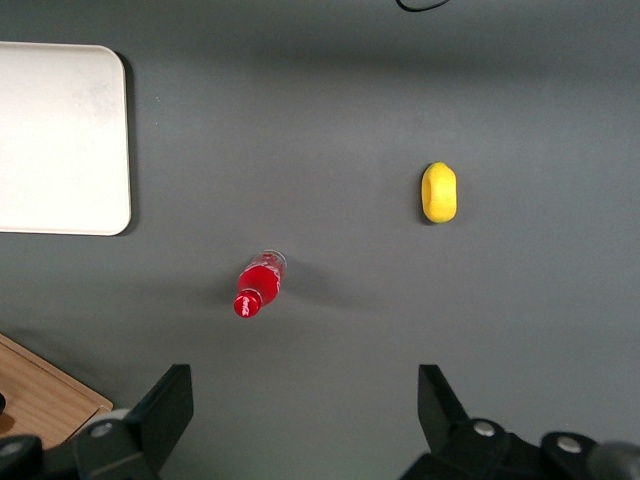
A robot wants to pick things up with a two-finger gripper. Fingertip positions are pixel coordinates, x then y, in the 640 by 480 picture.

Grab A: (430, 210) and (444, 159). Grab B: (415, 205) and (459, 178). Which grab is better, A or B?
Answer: B

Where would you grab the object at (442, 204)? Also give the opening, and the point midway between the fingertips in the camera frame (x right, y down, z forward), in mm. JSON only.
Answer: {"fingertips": [[413, 196], [461, 190]], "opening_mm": 70, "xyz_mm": [163, -68, 557]}

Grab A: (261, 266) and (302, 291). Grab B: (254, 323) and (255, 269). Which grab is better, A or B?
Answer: B

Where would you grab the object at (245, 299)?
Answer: [[243, 268], [262, 323]]

